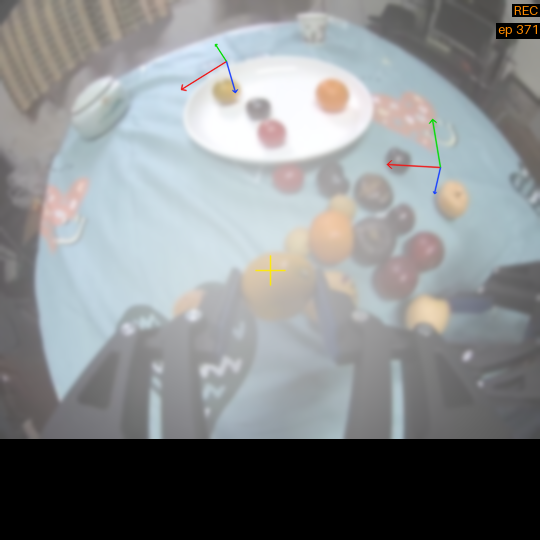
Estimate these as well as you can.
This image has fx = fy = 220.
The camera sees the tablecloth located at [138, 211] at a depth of 235 millimetres.
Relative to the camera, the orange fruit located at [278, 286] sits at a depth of 101 millimetres.
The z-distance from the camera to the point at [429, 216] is 205 millimetres.
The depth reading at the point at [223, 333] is 76 millimetres.
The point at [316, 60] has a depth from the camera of 300 millimetres.
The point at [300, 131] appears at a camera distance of 261 millimetres.
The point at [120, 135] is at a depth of 308 millimetres.
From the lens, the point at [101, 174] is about 270 millimetres away.
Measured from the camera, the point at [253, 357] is 162 millimetres away.
